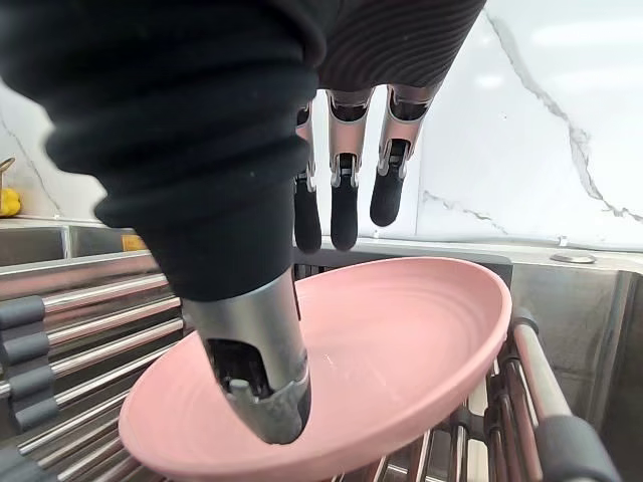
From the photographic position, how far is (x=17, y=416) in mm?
134

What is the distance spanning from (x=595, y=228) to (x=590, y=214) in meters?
0.015

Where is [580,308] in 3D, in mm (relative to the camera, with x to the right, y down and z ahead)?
(192, 41, 218)

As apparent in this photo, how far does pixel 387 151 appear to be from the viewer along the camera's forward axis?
0.142m

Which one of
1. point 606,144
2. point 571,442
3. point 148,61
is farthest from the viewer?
point 606,144

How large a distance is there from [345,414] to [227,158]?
127 millimetres

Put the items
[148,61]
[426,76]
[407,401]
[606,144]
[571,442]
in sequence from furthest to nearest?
1. [606,144]
2. [407,401]
3. [426,76]
4. [571,442]
5. [148,61]

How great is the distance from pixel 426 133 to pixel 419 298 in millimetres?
259

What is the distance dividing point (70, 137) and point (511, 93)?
16.60 inches

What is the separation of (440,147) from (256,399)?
37.5 centimetres

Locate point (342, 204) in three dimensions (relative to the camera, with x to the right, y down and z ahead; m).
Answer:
(0.016, -0.027, 0.170)

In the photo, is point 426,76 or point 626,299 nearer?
point 426,76

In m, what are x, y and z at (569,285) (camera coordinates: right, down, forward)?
(0.187, 0.024, 0.222)

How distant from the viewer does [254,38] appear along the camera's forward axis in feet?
0.143

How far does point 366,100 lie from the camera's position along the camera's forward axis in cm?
12.1

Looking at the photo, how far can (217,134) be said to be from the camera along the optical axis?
0.147 ft

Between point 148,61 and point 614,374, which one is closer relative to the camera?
point 148,61

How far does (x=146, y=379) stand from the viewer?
6.38 inches

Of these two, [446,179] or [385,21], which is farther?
[446,179]

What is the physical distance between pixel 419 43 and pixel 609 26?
0.406 metres

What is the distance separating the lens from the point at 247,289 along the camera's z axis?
0.058 m

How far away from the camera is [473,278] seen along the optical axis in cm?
16.3

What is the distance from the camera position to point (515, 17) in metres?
0.332
